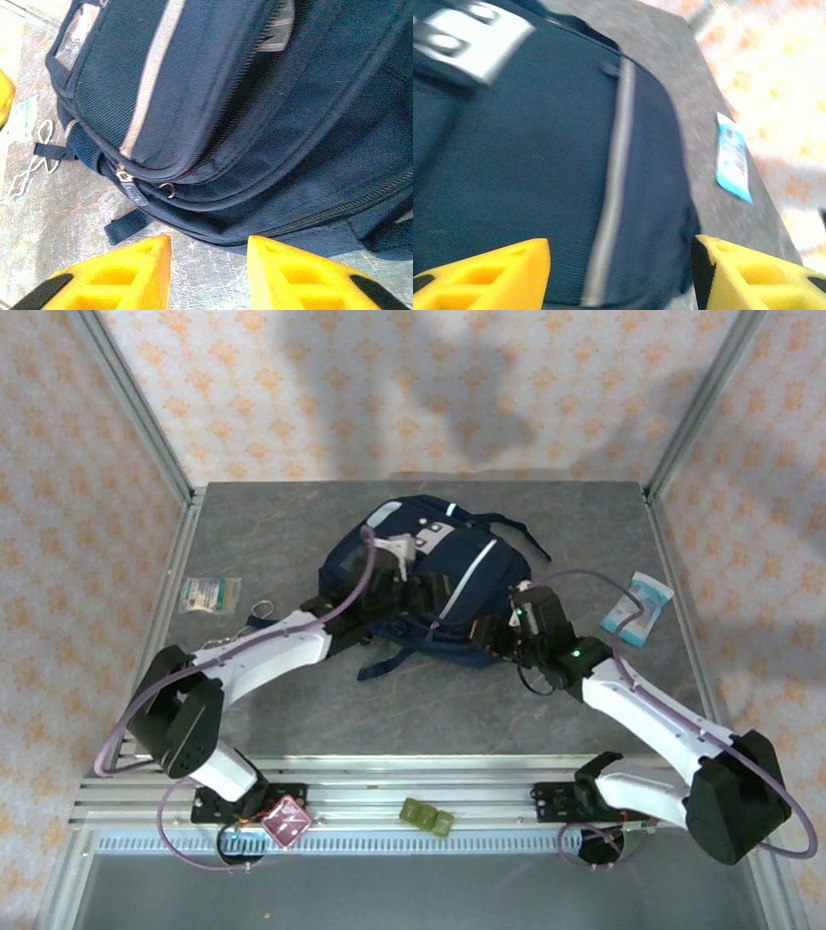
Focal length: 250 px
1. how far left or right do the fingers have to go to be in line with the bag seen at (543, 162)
Left 54 millimetres.
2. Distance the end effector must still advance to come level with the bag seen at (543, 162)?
Approximately 88 millimetres.
